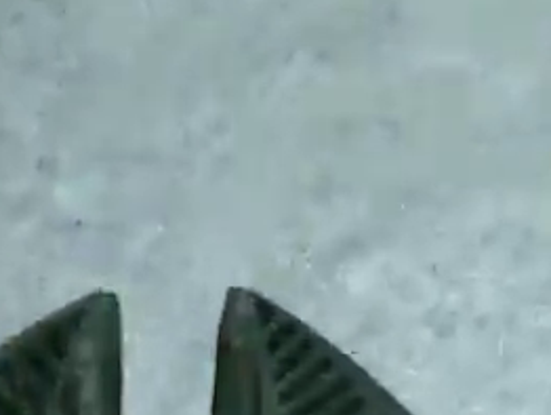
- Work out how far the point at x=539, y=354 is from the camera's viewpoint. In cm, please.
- Roughly 31.1 cm.
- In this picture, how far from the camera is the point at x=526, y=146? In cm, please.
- Roughly 29.8 cm.
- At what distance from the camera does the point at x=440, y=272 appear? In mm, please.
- Roughly 300 mm.
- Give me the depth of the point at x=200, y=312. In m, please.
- Roughly 0.288 m.
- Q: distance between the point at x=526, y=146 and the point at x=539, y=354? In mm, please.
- Roughly 65 mm.
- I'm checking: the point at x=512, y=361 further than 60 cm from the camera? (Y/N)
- N.
